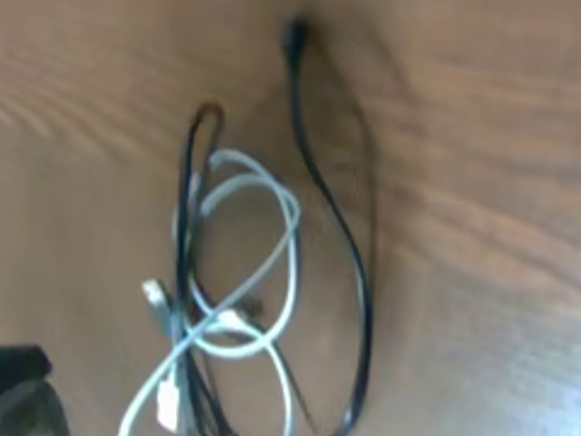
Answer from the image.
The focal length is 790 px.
which is nearer, the point at column 151, row 313 or the point at column 349, row 107
Answer:
the point at column 349, row 107
The point at column 66, row 182 and the point at column 8, row 112: distance?
Answer:
roughly 10.6 cm
How far is the point at column 66, row 182 from me, looking through this camera?
Answer:
roughly 58.5 cm
The point at column 466, row 90 — depth?
Answer:
roughly 32.8 cm
What's the depth of the point at column 429, row 42 in this frame?
Answer:
roughly 34.0 cm
How far off is the point at column 466, row 90 from the point at column 320, row 282?
Answer:
roughly 12.6 cm
the depth at the point at column 8, row 112?
Answer:
roughly 64.9 cm
How far is the point at column 349, row 107 away from the point at column 429, row 42?
Answer:
roughly 5.6 cm
